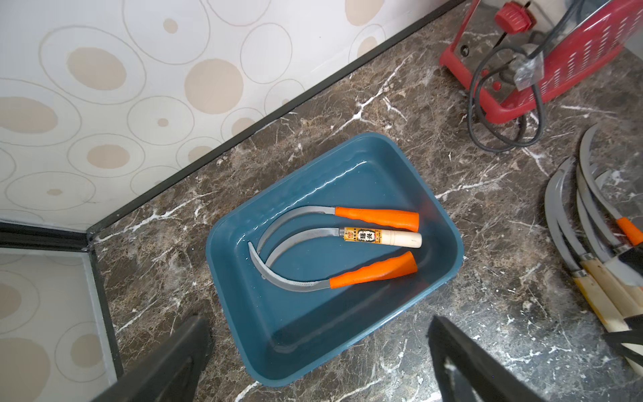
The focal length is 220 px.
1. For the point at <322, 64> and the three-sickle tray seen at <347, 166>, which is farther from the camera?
point at <322, 64>
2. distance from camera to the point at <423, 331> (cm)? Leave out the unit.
36
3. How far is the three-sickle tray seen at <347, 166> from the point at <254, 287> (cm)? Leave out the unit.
27
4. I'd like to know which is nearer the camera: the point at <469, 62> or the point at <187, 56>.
point at <187, 56>
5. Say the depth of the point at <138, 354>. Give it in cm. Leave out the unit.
40
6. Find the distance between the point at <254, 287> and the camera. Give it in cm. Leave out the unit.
40
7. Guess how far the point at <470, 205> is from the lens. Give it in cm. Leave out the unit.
40
